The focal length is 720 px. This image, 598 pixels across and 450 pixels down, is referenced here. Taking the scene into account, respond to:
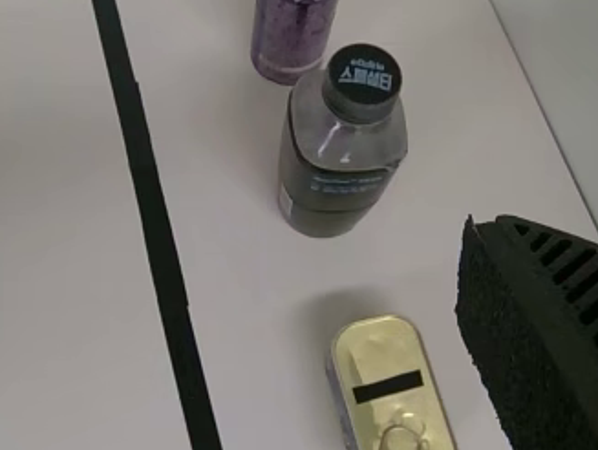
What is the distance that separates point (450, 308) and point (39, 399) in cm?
27.7

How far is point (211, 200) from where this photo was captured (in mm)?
509

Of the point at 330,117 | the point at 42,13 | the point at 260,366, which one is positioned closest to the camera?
the point at 330,117

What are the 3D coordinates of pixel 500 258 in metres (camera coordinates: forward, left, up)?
(0.101, -0.028, -0.005)

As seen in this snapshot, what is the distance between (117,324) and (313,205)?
0.15 m

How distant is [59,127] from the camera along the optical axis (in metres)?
0.52

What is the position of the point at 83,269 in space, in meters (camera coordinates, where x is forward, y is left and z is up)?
(0.480, 0.146, -0.030)

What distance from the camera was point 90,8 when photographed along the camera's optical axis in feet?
1.82

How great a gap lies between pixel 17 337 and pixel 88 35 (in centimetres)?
23.7

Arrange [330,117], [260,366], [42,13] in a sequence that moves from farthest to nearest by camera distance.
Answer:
1. [42,13]
2. [260,366]
3. [330,117]

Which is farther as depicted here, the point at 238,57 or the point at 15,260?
the point at 238,57

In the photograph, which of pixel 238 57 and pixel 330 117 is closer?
pixel 330 117

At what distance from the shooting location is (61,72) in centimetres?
53.2

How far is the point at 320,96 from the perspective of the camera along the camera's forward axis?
0.39 meters

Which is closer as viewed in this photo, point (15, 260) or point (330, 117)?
point (330, 117)

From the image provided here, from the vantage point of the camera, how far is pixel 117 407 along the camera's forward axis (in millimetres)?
452

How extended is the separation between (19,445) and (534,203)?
0.39 m

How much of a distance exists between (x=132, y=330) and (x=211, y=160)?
134 mm

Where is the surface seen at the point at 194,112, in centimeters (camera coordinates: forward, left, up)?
(53.2, 7.8, 8.4)

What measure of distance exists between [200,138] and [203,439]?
0.694 ft

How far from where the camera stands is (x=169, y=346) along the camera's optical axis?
18.46 inches

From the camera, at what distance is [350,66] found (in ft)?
1.20

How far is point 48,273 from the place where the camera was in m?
0.48
